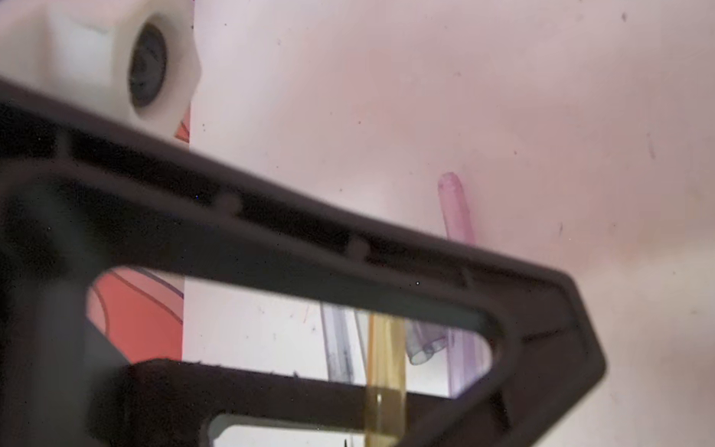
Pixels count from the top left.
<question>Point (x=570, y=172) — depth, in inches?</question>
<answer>Close to 5.9 inches.</answer>
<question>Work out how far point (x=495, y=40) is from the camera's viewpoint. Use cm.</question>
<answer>Roughly 19.0 centimetres.</answer>
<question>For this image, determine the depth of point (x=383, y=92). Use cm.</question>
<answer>Roughly 25.8 centimetres from the viewpoint.</answer>
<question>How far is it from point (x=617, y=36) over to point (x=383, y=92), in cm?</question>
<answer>My estimate is 13.2 centimetres.</answer>
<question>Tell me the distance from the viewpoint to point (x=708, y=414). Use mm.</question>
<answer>Depth: 106 millimetres.</answer>
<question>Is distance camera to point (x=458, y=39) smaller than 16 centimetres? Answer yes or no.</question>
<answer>no</answer>
